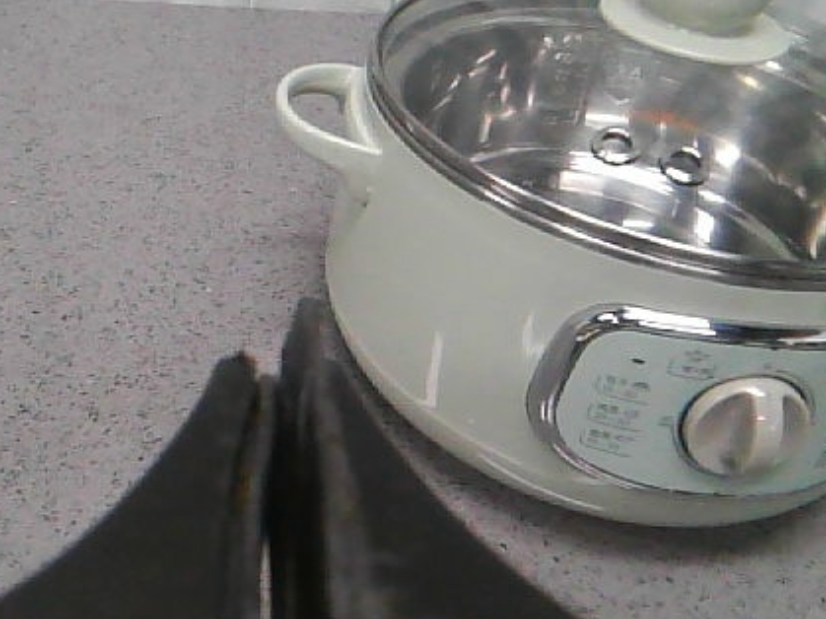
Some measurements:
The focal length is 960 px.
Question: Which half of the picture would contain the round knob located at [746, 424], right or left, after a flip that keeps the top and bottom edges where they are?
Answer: Left.

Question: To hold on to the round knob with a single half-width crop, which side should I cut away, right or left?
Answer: Left.

